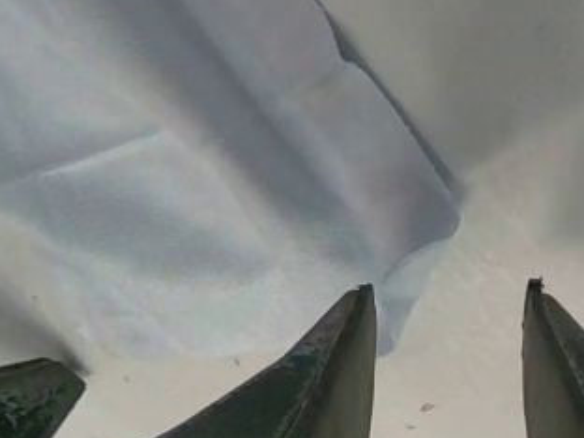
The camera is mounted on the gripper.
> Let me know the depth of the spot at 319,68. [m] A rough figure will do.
0.16 m
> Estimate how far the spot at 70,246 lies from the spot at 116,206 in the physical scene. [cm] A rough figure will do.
2 cm
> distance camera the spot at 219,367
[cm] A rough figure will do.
22 cm
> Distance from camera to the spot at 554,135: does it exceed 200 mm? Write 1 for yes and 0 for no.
0
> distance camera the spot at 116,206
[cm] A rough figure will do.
21 cm
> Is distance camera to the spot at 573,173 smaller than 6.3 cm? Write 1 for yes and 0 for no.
0
